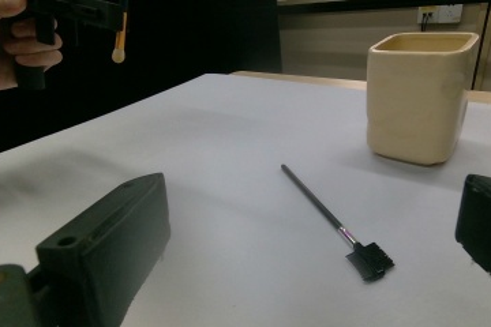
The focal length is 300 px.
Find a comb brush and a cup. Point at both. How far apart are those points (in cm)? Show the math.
Comb brush: at (333, 224), depth: about 24.1 cm
Cup: at (416, 96), depth: about 25.2 cm
Gap across the image: about 13.0 cm
Depth gap = 25.2 - 24.1 = 1.1 cm
Straight-line distance = sqrt(gap across the image^2 + depth gap^2) = sqrt(13.0^2 + 1.1^2) = 13.0 cm
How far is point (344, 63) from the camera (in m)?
1.621
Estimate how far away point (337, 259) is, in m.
0.212
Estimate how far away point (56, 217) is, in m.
0.300
